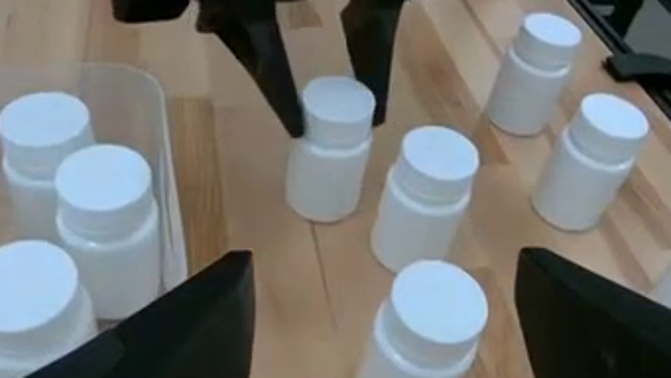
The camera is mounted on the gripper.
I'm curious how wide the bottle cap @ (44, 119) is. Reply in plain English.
Approximately 3.4 cm.
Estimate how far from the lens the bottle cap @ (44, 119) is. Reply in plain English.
26.2 cm from the camera.
